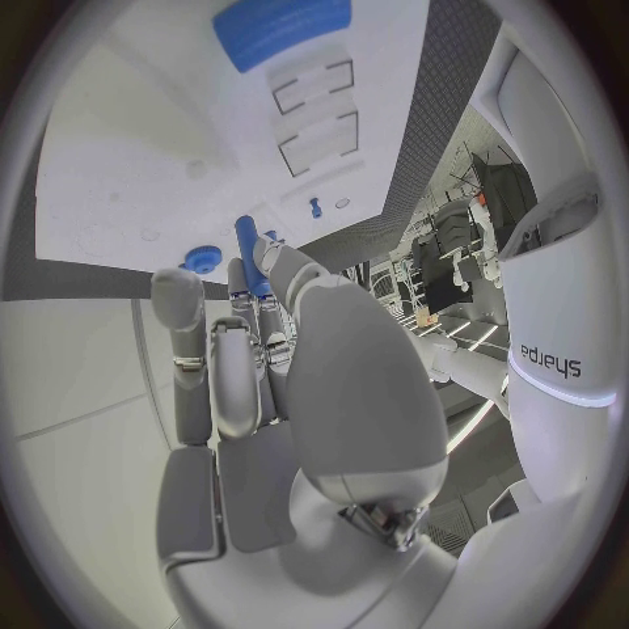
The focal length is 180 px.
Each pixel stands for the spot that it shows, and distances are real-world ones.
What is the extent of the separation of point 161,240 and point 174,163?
0.363ft

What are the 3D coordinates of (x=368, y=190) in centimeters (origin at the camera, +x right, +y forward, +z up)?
(9.1, 23.3, 14.8)

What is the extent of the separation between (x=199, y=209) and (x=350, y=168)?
0.18 metres

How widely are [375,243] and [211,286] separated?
18.29 inches

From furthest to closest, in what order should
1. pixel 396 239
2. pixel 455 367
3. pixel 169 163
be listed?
pixel 396 239
pixel 455 367
pixel 169 163

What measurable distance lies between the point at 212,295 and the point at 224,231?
0.958 ft

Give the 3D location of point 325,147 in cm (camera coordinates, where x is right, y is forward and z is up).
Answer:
(1.5, 13.0, 11.8)

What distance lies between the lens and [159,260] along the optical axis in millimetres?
205

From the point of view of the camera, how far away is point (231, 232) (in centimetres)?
23.2

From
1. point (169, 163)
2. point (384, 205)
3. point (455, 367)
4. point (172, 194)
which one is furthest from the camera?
point (455, 367)

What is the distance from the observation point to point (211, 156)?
0.374 ft

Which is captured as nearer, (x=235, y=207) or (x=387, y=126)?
(x=387, y=126)

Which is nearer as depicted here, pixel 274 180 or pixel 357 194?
pixel 274 180

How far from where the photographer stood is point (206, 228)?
200 mm

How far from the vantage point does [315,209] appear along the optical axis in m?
0.21

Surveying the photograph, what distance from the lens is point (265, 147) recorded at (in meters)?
0.13

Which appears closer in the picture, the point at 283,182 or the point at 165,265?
the point at 283,182

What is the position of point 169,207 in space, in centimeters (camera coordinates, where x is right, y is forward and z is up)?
(-14.5, 13.8, 8.8)

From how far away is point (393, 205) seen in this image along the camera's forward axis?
0.990 feet

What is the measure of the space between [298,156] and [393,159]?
13.7cm

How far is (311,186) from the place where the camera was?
195mm

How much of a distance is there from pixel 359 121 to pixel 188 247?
251 mm

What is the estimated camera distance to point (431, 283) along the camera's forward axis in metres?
2.19
